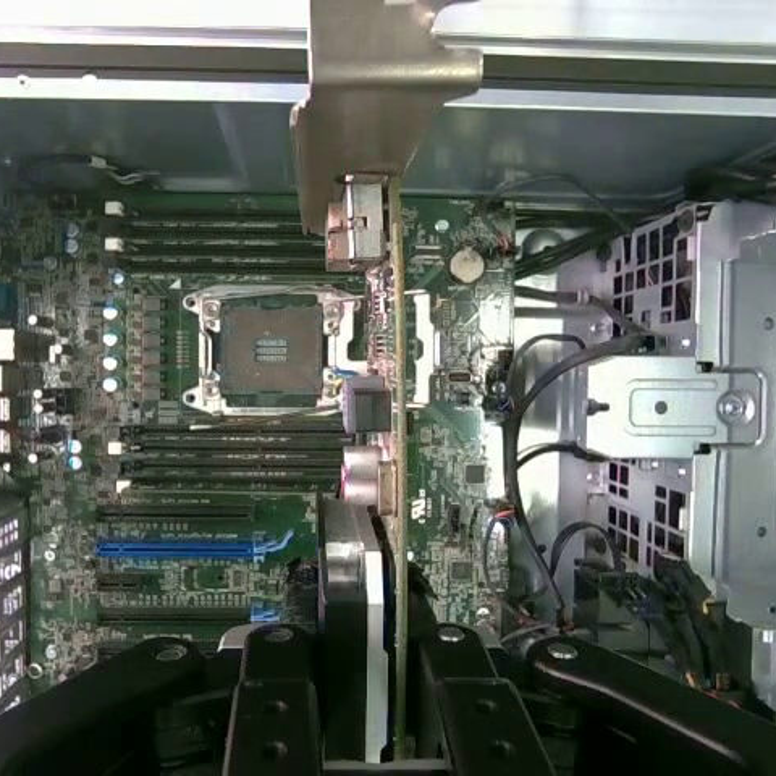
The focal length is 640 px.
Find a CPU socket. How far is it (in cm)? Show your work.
Location: (272, 340)
Endpoints: (198, 350), (346, 350)
Size in the image = 346 - 198 = 148 px
Physical size ~ 8.6 cm
Distance from the camera = focal length * physical size / size in the image = 640 * 8.6 / 148 = 37.2 cm
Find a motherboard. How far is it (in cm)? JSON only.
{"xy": [172, 338], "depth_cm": 36.9}
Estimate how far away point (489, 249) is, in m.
0.374
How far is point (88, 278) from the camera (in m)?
0.367
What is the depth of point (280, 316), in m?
0.369
